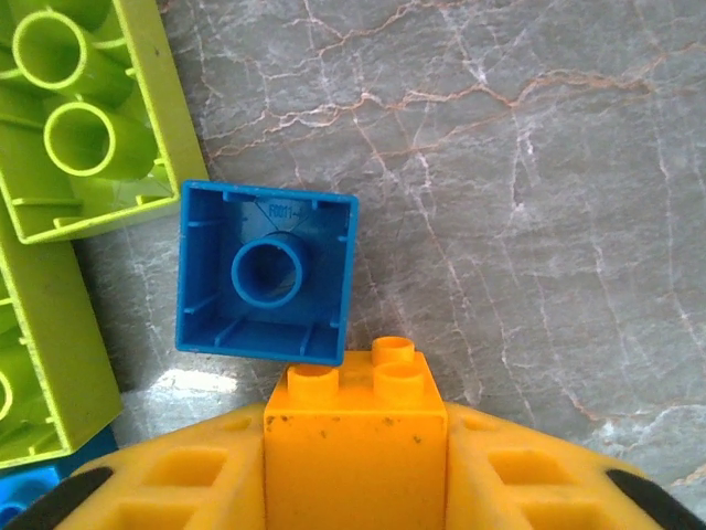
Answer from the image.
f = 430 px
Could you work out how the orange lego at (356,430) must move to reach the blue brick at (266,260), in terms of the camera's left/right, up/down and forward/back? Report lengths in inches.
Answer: Left 0.8 inches / up 1.1 inches / forward 0.9 inches.
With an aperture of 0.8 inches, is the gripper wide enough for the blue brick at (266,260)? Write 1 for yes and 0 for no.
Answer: 0
